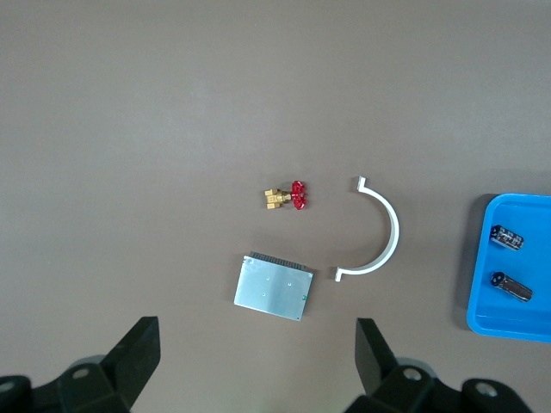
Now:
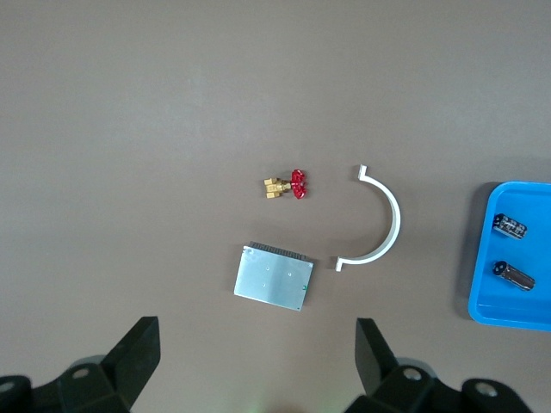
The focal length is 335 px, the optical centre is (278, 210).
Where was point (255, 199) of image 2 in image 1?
[255, 209]
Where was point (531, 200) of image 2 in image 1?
[528, 212]
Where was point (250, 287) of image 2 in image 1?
[250, 297]
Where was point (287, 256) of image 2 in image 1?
[286, 266]
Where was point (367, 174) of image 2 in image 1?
[366, 185]
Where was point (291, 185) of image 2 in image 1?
[291, 196]
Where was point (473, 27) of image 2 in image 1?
[469, 43]
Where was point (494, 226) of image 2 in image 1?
[491, 237]
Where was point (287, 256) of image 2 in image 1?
[287, 266]
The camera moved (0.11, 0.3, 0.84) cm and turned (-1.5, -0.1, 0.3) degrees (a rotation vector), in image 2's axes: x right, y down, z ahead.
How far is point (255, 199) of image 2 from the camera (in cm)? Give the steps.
In image 1: (255, 209)
Lens distortion: small
Corrected for the turn = (255, 209) rotated by (1.5, 0.1, -0.3) degrees = (256, 200)
Shift in x = 256 - 255 = 1 px, too small to triangulate
Depth by eye ~ 62.7 cm
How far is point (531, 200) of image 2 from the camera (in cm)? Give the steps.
In image 1: (528, 212)
Lens distortion: small
Corrected for the turn = (528, 212) rotated by (1.5, 0.1, -0.3) degrees = (529, 202)
Shift in x = 529 - 531 = -2 px, too small to triangulate
Depth by eye ~ 58.2 cm
